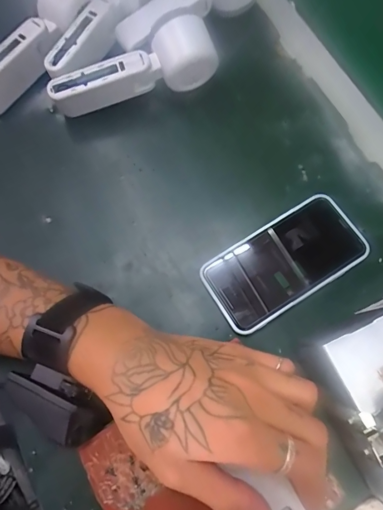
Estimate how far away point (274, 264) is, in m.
0.314
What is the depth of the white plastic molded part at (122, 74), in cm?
34.5
